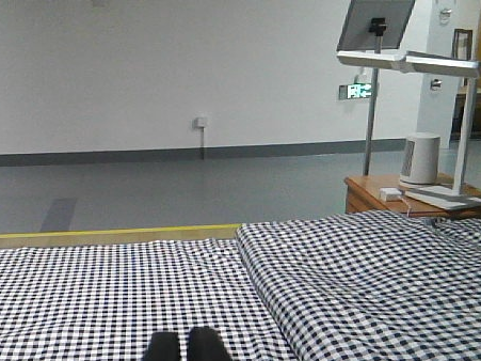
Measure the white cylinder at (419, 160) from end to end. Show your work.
True size ≈ 18.2 cm
Opposite edges: (418, 184), (422, 132)
Apparent size = sqrt((422 - 418)^2 + (184 - 132)^2) = 52 px
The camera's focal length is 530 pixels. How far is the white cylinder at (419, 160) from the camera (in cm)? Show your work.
Depth = focal length * true size / apparent size = 530 * 18.2 / 52 = 185.5 cm
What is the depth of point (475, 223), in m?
1.46
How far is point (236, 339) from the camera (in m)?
1.00
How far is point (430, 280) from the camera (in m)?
1.04
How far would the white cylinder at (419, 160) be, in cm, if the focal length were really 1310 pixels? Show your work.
Depth = focal length * true size / apparent size = 1310 * 18.2 / 52 = 458.5 cm
